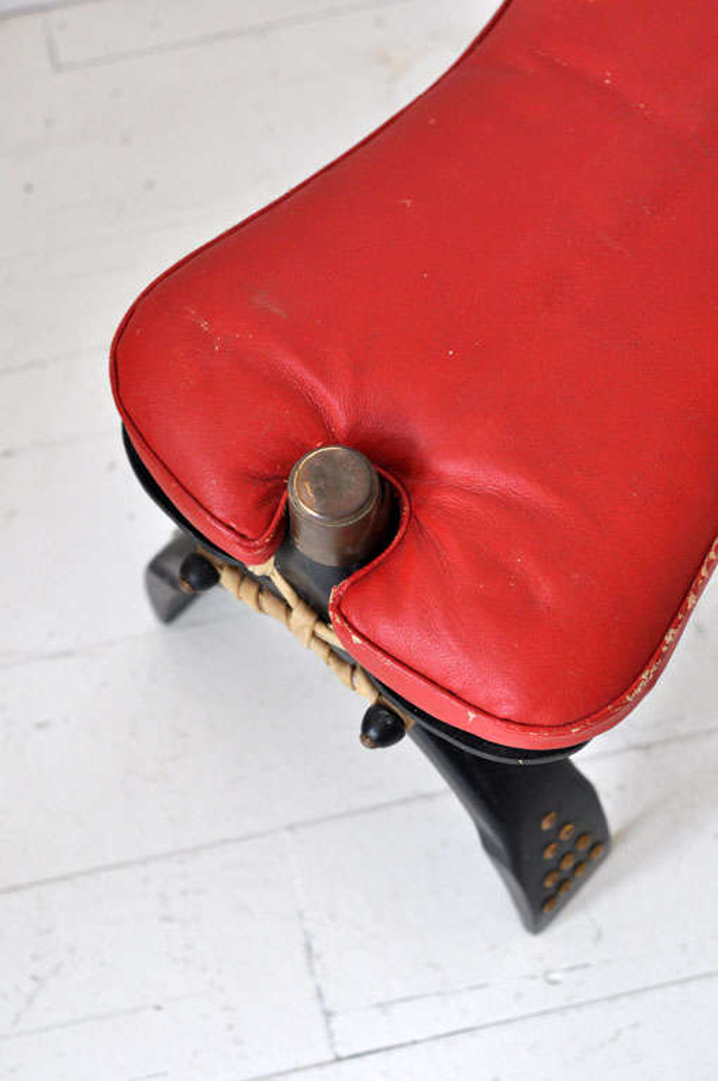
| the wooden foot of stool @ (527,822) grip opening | 3.2 inches |
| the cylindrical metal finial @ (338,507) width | 2.1 inches |
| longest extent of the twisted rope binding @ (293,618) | 5.4 inches |
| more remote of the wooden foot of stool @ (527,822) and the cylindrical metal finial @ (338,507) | the wooden foot of stool |
